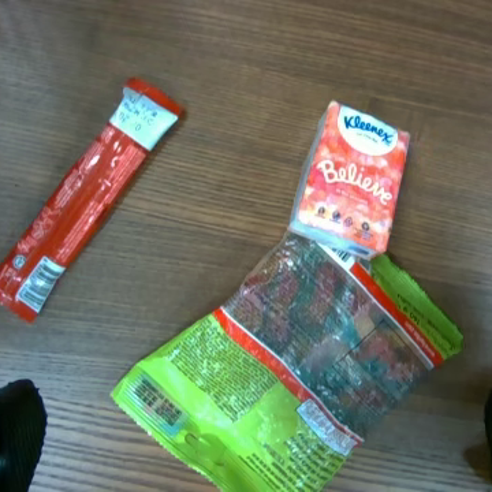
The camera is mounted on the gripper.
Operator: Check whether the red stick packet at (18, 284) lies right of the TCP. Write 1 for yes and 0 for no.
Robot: 0
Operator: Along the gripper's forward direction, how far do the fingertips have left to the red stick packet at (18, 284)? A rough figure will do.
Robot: 14 cm.
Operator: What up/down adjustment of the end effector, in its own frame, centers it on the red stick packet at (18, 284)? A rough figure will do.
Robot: 6 cm down.
